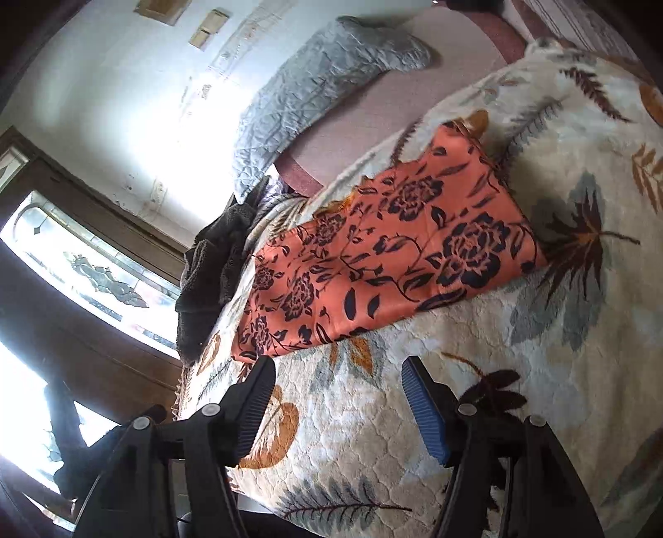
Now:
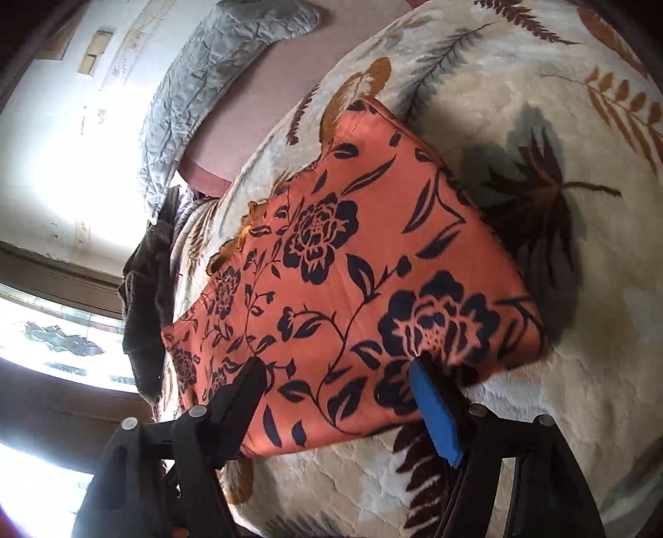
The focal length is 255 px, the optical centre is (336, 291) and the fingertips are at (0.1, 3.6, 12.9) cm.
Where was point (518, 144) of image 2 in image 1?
[575, 200]
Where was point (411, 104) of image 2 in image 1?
[503, 156]
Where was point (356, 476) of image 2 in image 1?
[412, 436]
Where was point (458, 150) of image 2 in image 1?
[534, 199]
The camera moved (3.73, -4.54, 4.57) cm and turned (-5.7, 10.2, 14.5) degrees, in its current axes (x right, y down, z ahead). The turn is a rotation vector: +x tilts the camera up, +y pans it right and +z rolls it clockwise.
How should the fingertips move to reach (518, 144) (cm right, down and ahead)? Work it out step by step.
Same point in image 1: (575, 200)
Lens distortion: too large to triangulate
Estimated depth ≈ 11.2 cm
Right of the camera ≈ 11.8 cm
Down from the camera ≈ -9.5 cm
Offset = (right, down, depth) − fingertips = (11.8, -9.5, 11.2) − (0.1, 3.6, 12.9) = (11.7, -13.1, -1.7) cm
Between the fingers? no
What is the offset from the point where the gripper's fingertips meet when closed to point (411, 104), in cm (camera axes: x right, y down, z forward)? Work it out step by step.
Same point in image 1: (503, 156)
Lens distortion: too large to triangulate
Estimated depth ≈ 19.1 cm
Right of the camera ≈ 7.3 cm
Down from the camera ≈ -18.3 cm
Offset = (right, down, depth) − fingertips = (7.3, -18.3, 19.1) − (0.1, 3.6, 12.9) = (7.2, -21.9, 6.2) cm
Between the fingers? no
